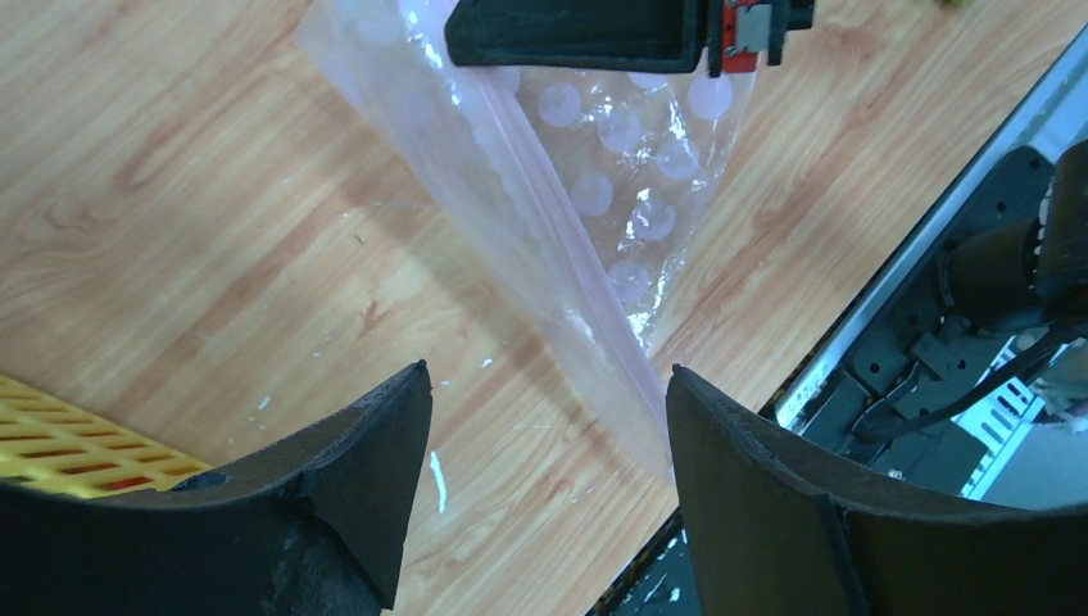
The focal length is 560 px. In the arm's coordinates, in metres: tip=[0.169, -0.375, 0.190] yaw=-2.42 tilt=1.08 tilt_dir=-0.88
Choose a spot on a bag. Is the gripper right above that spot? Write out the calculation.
Bag: at (569, 159)
Where the gripper would land: (529, 399)
Offset right in the picture ~ 0.021 m
Offset up in the picture ~ 0.142 m
Picture right, in the arm's axes = (cos(yaw), sin(yaw)) = (cos(-2.42), sin(-2.42)) = (-0.751, -0.661)
Picture up, in the arm's axes = (-sin(yaw), cos(yaw)) = (0.661, -0.751)
Move = offset right * picture right + offset up * picture up = 0.021 * (-0.751, -0.661) + 0.142 * (0.661, -0.751) = (0.078, -0.121) m
Target = tip + move = (0.169, -0.375) + (0.078, -0.121) = (0.247, -0.496) m
Distance to move = sqrt(0.078**2 + (-0.121)**2) = 0.144 m
Lined up (within 0.02 m)? 0.144 >= 0.02, so no
